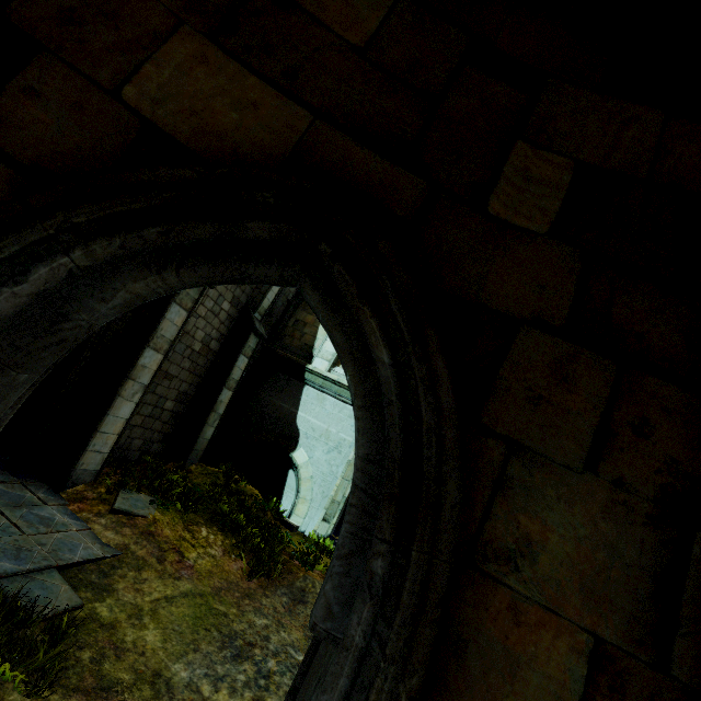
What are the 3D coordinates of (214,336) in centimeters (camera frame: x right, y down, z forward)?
(-413, -41, 1061)

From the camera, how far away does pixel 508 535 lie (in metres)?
1.05

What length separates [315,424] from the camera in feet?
39.5

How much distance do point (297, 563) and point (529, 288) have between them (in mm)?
8980

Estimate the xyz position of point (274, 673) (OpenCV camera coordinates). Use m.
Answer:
(-1.10, 4.66, 5.06)

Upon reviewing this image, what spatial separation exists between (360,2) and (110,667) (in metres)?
6.40

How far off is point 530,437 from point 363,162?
1.17 m

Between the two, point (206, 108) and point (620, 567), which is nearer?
point (620, 567)

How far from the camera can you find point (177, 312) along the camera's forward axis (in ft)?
26.7

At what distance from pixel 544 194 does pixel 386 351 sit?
93 cm

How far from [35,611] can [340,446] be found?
27.0ft

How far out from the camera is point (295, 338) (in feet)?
45.0

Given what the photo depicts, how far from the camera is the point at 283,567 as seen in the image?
775 cm

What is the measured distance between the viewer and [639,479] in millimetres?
1065

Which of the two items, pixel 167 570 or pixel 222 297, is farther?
pixel 222 297

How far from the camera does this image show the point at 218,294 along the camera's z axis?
10219 mm

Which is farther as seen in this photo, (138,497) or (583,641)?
(138,497)

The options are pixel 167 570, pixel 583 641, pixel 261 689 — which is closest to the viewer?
pixel 583 641

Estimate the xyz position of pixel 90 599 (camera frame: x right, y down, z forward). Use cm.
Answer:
(-355, 340, 479)

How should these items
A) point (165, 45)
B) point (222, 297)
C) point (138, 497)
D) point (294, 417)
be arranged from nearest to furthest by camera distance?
1. point (165, 45)
2. point (138, 497)
3. point (222, 297)
4. point (294, 417)

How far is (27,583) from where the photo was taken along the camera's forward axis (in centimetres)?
438

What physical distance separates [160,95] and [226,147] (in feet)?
0.87

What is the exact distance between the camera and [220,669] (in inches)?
187
